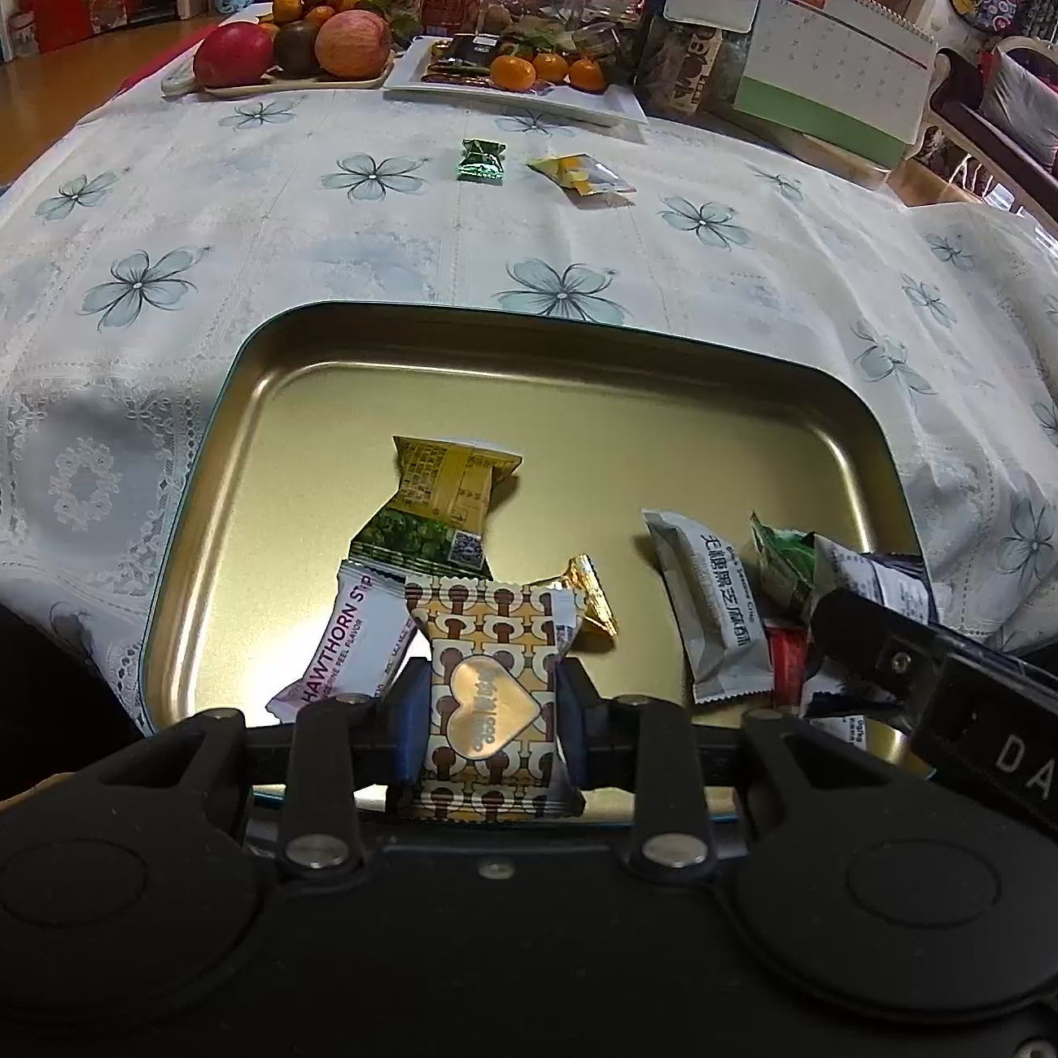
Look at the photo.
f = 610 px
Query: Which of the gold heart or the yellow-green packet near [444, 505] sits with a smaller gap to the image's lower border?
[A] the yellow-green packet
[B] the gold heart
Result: [B] the gold heart
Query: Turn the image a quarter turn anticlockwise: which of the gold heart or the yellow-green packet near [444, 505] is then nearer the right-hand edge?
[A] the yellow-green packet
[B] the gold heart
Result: [B] the gold heart
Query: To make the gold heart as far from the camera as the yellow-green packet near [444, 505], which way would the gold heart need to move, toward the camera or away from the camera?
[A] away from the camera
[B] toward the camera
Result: [A] away from the camera
